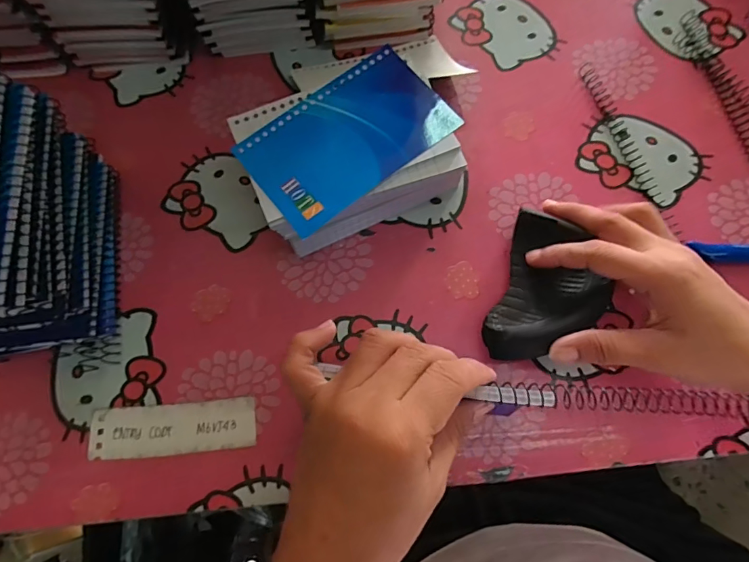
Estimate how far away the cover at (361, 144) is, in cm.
28.5
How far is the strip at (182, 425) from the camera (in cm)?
28.8
